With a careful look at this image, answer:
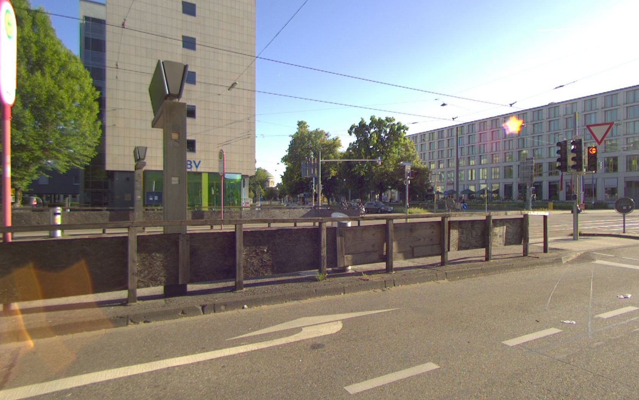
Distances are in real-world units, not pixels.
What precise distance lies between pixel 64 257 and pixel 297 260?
10.3ft

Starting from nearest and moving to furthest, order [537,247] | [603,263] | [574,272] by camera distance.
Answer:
[574,272], [603,263], [537,247]

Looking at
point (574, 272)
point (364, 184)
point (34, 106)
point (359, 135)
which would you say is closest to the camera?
point (574, 272)

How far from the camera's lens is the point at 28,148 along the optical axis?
26.9m

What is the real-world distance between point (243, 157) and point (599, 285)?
37.3m

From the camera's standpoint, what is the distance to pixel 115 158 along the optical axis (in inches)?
1389

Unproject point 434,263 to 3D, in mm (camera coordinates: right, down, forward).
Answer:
(2380, 1256, 7684)

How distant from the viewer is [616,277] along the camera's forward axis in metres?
7.00

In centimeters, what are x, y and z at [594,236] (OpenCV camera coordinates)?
(1010, 127, 1349)

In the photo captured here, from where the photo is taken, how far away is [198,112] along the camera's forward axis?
38763 mm

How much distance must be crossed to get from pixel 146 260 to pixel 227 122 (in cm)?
3675

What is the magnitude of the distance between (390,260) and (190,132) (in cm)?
3454

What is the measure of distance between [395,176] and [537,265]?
54.1 meters

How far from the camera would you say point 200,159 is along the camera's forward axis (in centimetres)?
3883

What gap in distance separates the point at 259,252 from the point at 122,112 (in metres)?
35.4

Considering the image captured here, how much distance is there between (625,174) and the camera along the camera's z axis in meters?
72.1

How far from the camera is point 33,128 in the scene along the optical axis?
25849mm

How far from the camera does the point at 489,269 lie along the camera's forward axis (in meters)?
7.65

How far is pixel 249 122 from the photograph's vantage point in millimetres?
41262

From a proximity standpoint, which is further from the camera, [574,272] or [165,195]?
[574,272]

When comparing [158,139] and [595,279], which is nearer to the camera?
[158,139]

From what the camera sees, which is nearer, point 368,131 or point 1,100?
point 1,100

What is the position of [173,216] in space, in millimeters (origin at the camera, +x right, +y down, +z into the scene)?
(-2040, 214, 5364)
